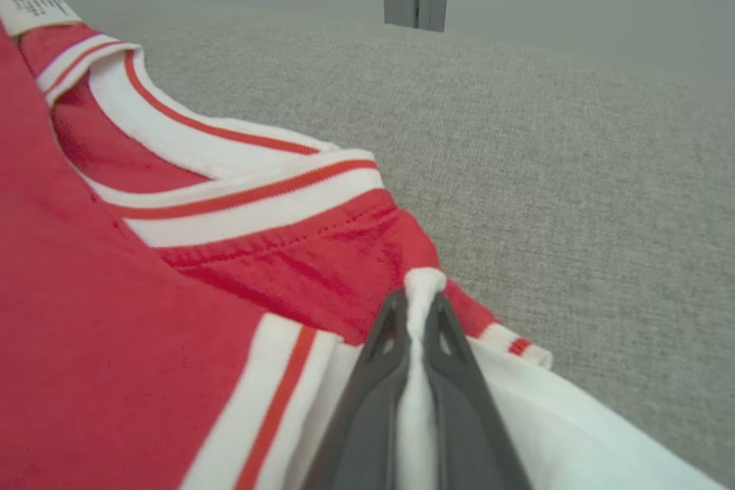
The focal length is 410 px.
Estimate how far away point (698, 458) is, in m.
0.084
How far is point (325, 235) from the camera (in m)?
0.106
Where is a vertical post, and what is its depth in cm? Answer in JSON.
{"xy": [409, 0], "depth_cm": 47.4}
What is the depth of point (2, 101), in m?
0.134
